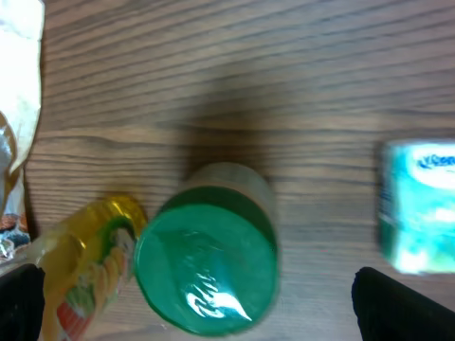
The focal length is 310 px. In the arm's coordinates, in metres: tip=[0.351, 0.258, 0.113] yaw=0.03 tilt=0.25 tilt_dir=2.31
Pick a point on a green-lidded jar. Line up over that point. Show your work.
Green-lidded jar: pixel (207, 247)
Spot straight below the gripper: (217, 239)
Offset right in the image ≈ -0.005 m
Offset up in the image ≈ -0.004 m
Image right, in the arm's axes = (cos(yaw), sin(yaw)) = (cos(0.03), sin(0.03)) = (1.000, 0.030)
Image up, in the arm's axes = (-sin(yaw), cos(yaw)) = (-0.030, 1.000)
Move = offset right · image right + offset up · image up = -0.005 · (1.000, 0.030) + (-0.004) · (-0.030, 1.000) = (-0.005, -0.004) m
New position = tip + move = (0.351, 0.258) + (-0.005, -0.004) = (0.346, 0.254) m
Length of the move = √((-0.005)² + (-0.004)²) = 0.006 m
Lined up before moving (within 0.02 m)? 0.006 < 0.02, so yes
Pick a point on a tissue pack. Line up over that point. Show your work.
Tissue pack: pixel (445, 174)
Spot straight below the gripper: (217, 239)
Offset right in the image ≈ 0.111 m
Offset up in the image ≈ 0.017 m
Image right, in the arm's axes = (cos(yaw), sin(yaw)) = (cos(0.03), sin(0.03)) = (1.000, 0.030)
Image up, in the arm's axes = (-sin(yaw), cos(yaw)) = (-0.030, 1.000)
Move = offset right · image right + offset up · image up = 0.111 · (1.000, 0.030) + 0.017 · (-0.030, 1.000) = (0.110, 0.020) m
New position = tip + move = (0.351, 0.258) + (0.110, 0.020) = (0.461, 0.278) m
Length of the move = √(0.110² + 0.020²) = 0.112 m
Lined up before moving (within 0.02 m)? 0.112 ≥ 0.02, so no
